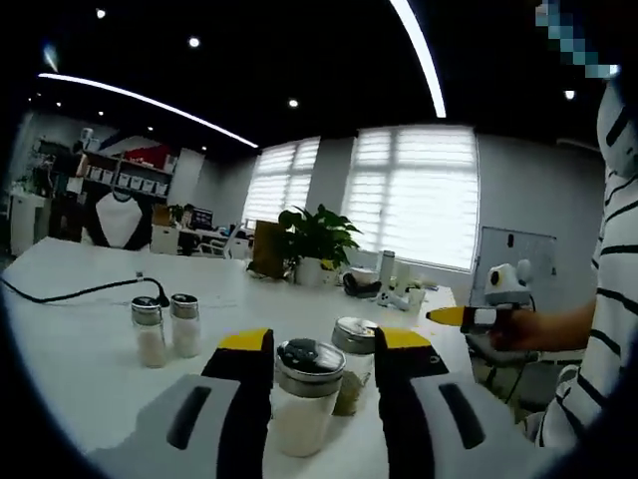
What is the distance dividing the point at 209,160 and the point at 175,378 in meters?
5.685

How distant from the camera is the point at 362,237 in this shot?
101.30 inches

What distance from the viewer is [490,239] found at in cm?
148.7

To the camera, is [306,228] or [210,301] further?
[306,228]

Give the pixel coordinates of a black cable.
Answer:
(84, 291)

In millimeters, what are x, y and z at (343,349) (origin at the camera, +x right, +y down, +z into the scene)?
(18, 113, 189)

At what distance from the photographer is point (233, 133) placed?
3.173 m

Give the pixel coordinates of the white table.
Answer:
(80, 349)

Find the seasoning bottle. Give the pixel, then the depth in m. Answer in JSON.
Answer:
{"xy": [307, 394], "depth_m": 0.115}

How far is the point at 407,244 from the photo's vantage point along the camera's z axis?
7.394 feet

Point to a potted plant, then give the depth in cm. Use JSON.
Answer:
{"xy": [314, 241], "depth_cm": 91.1}

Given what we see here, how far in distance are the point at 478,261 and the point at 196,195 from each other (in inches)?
217.51

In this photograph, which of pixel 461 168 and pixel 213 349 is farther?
pixel 461 168

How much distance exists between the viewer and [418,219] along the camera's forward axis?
7.260ft

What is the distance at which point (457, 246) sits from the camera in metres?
1.937

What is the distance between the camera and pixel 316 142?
326.8 cm

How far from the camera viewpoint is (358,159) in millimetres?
2743

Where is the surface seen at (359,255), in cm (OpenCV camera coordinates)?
(40.9, 23.1, 252.9)

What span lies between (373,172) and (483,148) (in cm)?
149.8

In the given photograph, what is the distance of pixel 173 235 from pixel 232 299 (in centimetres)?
236.5

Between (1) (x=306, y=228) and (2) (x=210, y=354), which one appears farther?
(1) (x=306, y=228)
